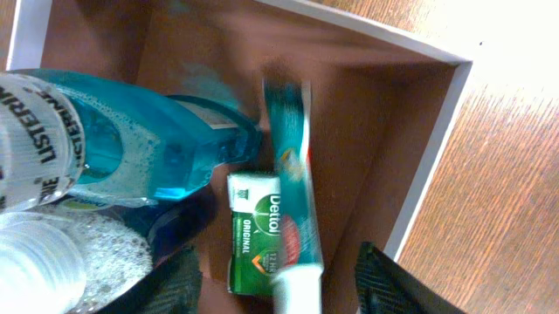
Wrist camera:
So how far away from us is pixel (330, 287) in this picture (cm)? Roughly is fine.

about 20 centimeters

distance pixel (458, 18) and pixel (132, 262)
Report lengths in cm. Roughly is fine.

about 24 centimeters

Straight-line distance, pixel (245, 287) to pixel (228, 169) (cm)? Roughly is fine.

about 9 centimeters

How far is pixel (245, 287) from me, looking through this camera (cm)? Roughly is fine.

about 20 centimeters

